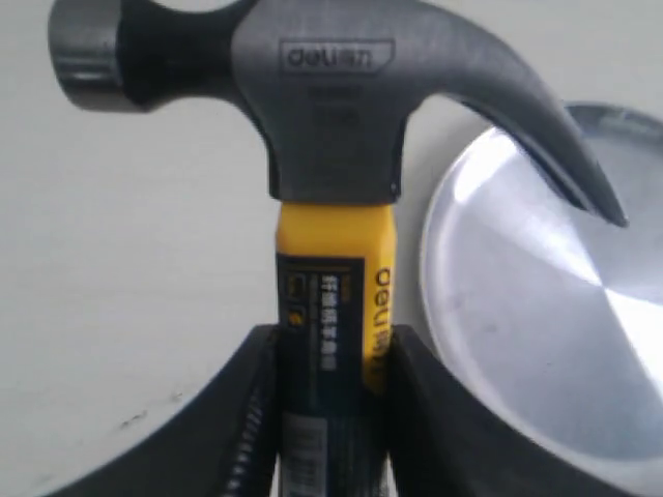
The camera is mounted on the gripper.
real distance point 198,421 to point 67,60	59 millimeters
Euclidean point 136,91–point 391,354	68 millimeters
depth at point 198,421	76 millimeters
